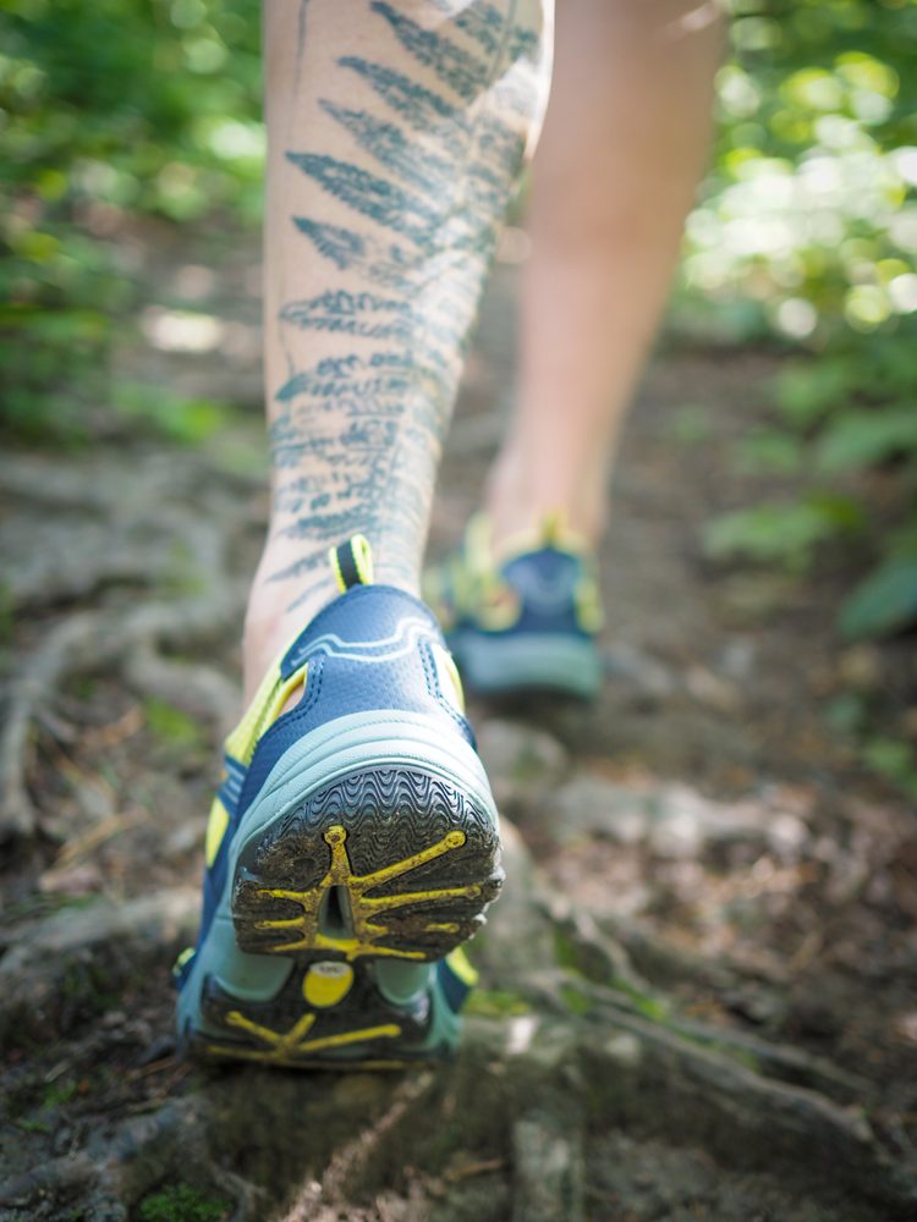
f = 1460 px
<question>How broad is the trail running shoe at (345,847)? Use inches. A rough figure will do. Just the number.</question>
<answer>3</answer>
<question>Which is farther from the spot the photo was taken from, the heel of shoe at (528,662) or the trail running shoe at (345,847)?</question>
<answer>heel of shoe</answer>
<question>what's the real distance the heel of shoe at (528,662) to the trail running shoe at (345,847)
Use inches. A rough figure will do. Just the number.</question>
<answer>14</answer>
